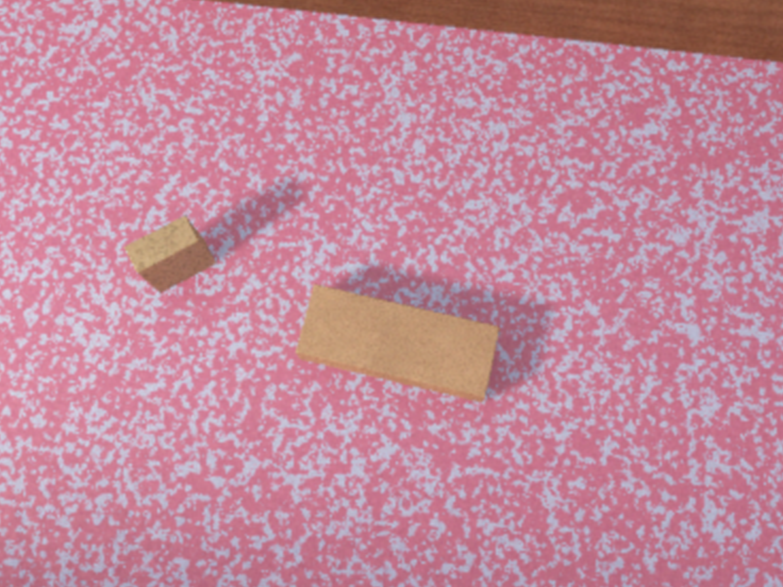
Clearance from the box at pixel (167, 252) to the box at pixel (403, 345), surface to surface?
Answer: Roughly 8.9 cm.
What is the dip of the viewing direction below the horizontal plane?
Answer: Roughly 76 degrees.
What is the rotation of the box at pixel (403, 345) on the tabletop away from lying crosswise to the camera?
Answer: Roughly 14 degrees.
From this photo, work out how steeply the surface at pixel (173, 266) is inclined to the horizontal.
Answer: Roughly 89 degrees.
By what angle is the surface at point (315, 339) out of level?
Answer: Roughly 0 degrees.
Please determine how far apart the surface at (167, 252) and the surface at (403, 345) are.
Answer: Roughly 19.4 cm.
